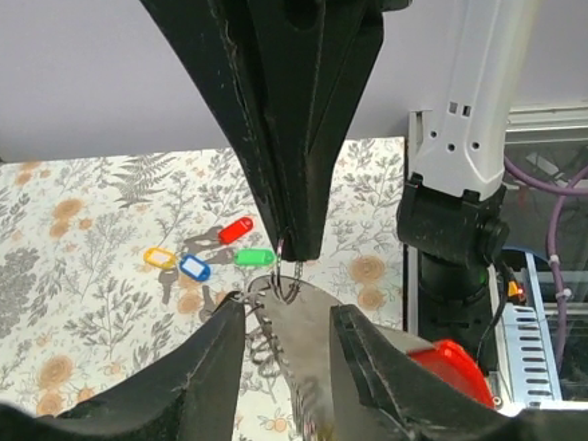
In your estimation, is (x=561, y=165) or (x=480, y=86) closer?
(x=480, y=86)

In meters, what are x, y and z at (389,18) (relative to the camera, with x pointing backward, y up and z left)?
(-0.674, 0.257, -0.121)

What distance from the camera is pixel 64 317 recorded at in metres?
0.607

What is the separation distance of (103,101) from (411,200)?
1.897 feet

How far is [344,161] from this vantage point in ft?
2.353

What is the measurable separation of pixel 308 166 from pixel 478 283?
40.2cm

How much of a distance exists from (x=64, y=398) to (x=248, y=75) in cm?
51.0

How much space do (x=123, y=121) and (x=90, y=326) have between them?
381 millimetres

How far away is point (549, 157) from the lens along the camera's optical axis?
2.265 ft

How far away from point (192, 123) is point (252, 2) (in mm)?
744

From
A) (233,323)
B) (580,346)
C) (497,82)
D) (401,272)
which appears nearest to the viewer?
(233,323)

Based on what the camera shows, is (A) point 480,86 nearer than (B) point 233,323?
No

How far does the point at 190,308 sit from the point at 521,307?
0.349m

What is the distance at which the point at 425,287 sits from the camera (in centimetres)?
51.5

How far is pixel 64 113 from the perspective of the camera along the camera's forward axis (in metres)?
0.853

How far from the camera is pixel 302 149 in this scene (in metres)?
0.134

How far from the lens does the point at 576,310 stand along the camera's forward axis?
493 mm

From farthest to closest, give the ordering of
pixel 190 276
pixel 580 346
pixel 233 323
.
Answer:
pixel 190 276, pixel 580 346, pixel 233 323

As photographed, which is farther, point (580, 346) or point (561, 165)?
point (561, 165)

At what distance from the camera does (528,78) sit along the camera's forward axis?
69.8 centimetres

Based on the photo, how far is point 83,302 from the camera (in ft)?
2.032

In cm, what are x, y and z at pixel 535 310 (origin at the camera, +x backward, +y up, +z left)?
(-50.1, -8.8, -23.6)

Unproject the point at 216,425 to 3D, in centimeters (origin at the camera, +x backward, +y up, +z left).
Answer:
(-10.2, -4.1, 1.6)
